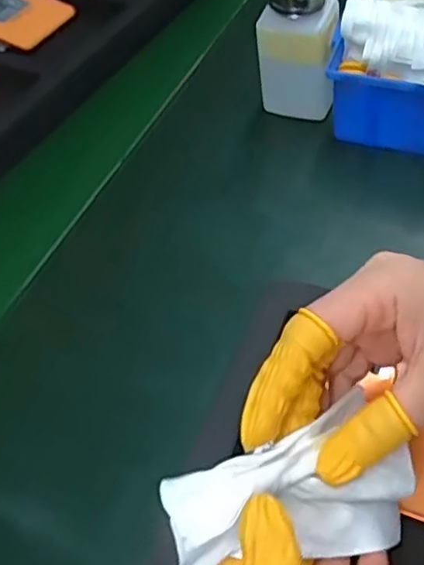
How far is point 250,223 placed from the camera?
16.39 inches

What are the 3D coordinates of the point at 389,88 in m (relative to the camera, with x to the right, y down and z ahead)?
(0.117, -0.128, 0.381)

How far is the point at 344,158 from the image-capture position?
44.0 cm

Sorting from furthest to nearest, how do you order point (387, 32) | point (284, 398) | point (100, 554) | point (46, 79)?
1. point (46, 79)
2. point (387, 32)
3. point (100, 554)
4. point (284, 398)

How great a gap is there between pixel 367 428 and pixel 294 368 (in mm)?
36

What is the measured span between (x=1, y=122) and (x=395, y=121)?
293 millimetres

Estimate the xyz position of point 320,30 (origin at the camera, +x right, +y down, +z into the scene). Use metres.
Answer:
(0.075, -0.173, 0.399)

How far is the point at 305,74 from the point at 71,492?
0.300 m

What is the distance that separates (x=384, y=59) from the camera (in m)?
0.372

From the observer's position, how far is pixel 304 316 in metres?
0.236

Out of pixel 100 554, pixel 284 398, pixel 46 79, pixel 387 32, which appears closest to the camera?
pixel 284 398

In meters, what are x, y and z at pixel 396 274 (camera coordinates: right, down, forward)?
(0.072, -0.004, 0.232)

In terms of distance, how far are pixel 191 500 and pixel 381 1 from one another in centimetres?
33.2

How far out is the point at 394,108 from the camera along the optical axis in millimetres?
395

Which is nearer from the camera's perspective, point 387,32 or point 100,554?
point 100,554

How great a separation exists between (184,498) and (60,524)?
112 mm

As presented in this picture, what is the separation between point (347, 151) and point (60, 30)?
29.9 cm

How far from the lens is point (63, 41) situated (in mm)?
537

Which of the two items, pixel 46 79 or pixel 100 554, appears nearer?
pixel 100 554

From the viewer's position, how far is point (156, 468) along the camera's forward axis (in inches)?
12.94

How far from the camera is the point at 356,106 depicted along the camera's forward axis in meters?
0.406

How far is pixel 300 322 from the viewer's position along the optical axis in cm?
23.6

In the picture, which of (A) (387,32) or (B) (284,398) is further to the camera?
(A) (387,32)
